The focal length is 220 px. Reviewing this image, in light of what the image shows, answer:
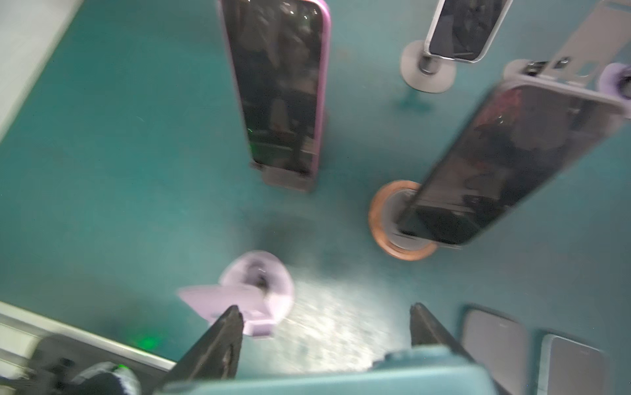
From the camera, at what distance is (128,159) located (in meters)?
0.294

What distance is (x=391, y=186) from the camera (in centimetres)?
28.7

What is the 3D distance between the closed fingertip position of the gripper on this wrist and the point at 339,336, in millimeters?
196

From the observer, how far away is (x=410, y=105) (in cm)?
31.6

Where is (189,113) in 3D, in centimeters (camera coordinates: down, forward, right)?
(-10.0, 30.8, -18.9)

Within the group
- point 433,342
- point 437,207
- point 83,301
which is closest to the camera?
point 433,342

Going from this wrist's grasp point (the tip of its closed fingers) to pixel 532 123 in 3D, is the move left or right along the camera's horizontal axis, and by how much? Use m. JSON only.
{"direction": "right", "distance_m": 0.115}

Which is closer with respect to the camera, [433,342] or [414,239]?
[433,342]

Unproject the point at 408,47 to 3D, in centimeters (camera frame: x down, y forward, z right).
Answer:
(-20.1, 33.4, 12.4)

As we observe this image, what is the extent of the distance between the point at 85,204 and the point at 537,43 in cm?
67.4

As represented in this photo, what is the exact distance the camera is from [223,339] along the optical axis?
78 mm

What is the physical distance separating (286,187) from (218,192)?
8.9 centimetres

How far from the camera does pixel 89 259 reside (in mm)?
269

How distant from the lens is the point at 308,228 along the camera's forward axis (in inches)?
11.04

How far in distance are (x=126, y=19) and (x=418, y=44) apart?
1.459ft

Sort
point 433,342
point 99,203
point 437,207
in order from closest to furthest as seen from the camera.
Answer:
1. point 433,342
2. point 437,207
3. point 99,203

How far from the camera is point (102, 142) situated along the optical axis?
29.8cm

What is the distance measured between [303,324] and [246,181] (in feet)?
0.588

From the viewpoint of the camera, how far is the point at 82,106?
0.307 meters

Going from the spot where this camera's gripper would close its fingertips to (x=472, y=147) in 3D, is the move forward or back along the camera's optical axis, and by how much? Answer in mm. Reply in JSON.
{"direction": "forward", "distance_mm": 45}

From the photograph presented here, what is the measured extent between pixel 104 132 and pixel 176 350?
0.282 m

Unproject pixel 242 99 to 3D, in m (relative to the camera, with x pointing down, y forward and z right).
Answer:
(-0.073, 0.189, -0.071)

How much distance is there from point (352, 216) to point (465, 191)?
0.140 metres

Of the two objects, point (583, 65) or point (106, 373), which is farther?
point (583, 65)

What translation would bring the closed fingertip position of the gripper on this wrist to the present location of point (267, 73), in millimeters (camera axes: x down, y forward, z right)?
(-133, 74, -43)

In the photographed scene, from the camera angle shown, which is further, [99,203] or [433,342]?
[99,203]

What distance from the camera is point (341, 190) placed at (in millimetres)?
291
